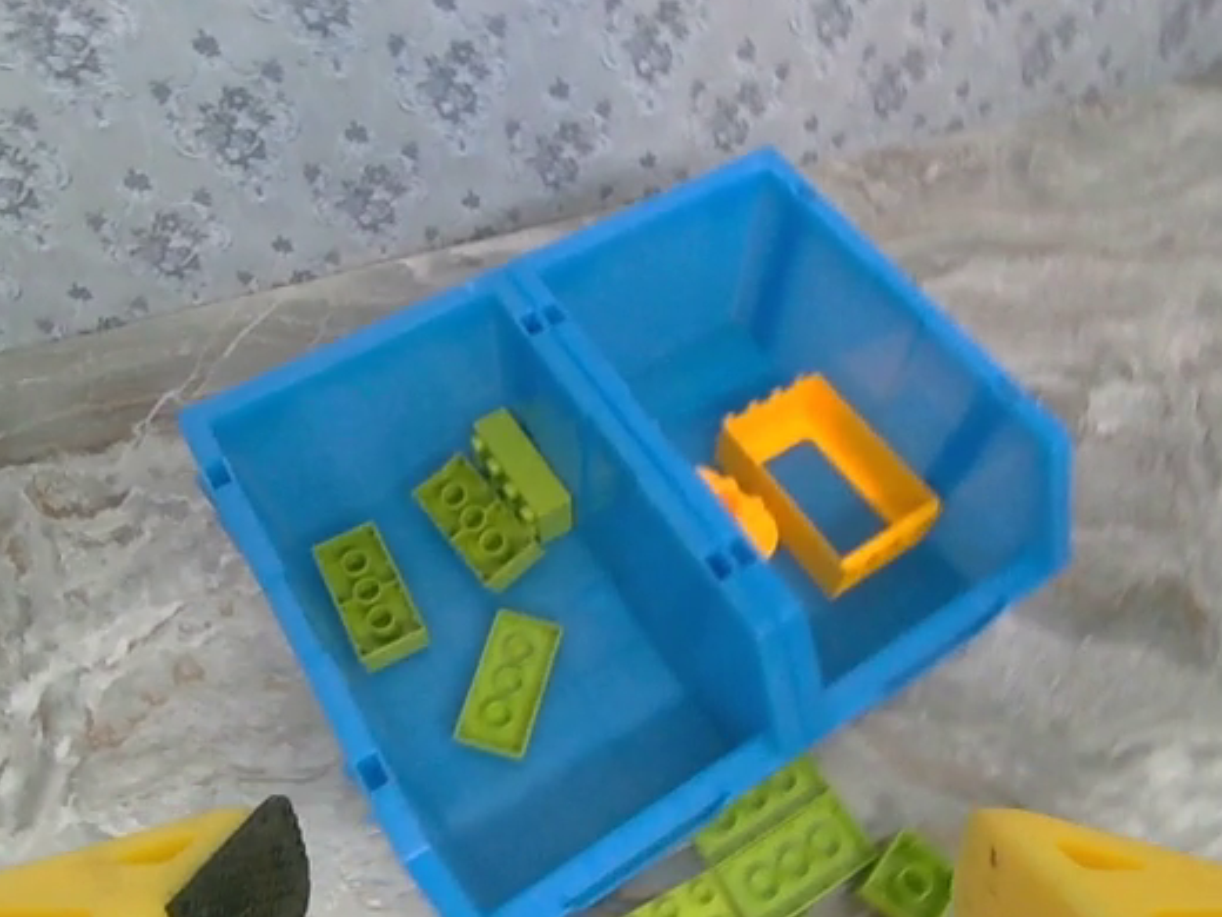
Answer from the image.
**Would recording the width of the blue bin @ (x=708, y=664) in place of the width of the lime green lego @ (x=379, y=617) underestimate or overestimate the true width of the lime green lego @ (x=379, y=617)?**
overestimate

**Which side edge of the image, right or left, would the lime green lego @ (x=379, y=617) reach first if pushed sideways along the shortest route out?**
left

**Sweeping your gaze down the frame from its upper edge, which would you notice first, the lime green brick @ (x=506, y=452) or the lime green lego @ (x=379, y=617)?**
the lime green brick

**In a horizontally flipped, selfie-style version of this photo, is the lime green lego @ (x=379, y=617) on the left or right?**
right

